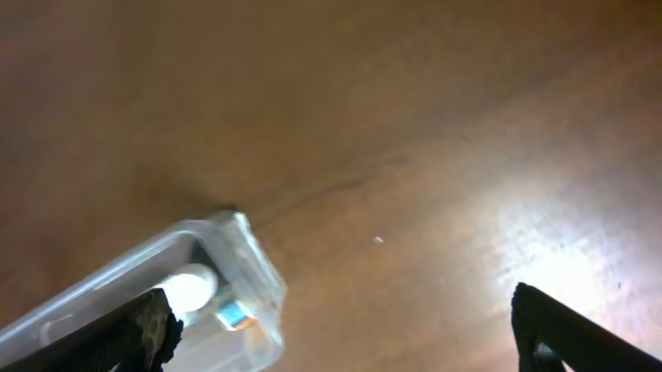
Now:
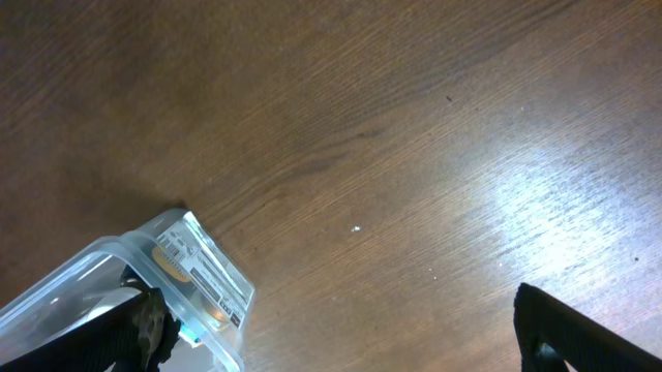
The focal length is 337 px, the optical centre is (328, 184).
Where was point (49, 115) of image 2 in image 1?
[135, 125]
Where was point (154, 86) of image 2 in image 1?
[225, 108]
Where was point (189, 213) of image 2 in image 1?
[240, 214]
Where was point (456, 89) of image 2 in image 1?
[470, 130]
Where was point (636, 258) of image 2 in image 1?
[619, 284]
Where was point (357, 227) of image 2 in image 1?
[379, 239]
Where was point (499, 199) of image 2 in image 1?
[500, 223]
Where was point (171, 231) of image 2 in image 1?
[226, 226]
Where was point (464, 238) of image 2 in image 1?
[471, 255]
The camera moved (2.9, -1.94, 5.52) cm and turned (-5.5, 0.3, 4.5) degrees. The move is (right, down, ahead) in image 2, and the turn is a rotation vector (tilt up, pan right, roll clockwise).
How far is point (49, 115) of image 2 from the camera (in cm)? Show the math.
Match in image 1: (135, 125)
Lens distortion: small
With the camera's turn undone = (135, 125) rotated by (5.5, -0.3, -4.5) degrees = (123, 107)
Disparity in x = 123 - 49 = 74 px
Pixels from centre = 123 - 328 = -205 px
Depth = (focal length · move right - pixels from centre · move ahead) / disparity = (337 · 2.9 - (-205) · 5.52) / 74 = (977.3 - (-1131.6)) / 74 = 2108.9 / 74 = 28.5 cm
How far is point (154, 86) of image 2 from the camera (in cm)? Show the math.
Match in image 1: (225, 108)
Lens distortion: small
With the camera's turn undone = (225, 108) rotated by (5.5, -0.3, -4.5) degrees = (213, 82)
Disparity in x = 213 - 154 = 59 px
Pixels from centre = 213 - 328 = -115 px
Depth = (focal length · move right - pixels from centre · move ahead) / disparity = (337 · 2.9 - (-115) · 5.52) / 59 = (977.3 - (-634.8)) / 59 = 1612.1 / 59 = 27.3 cm
